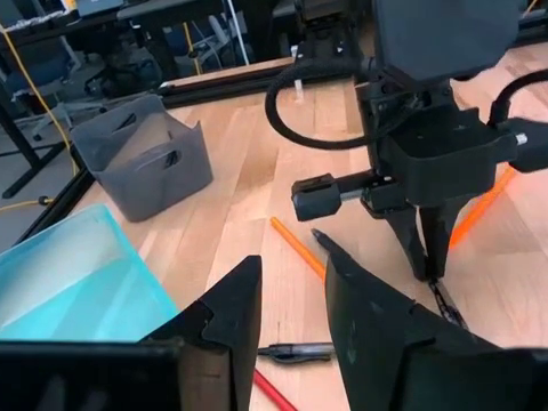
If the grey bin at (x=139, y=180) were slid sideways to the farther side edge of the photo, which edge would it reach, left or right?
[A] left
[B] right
[B]

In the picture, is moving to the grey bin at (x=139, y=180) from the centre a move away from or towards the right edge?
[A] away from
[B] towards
[A]

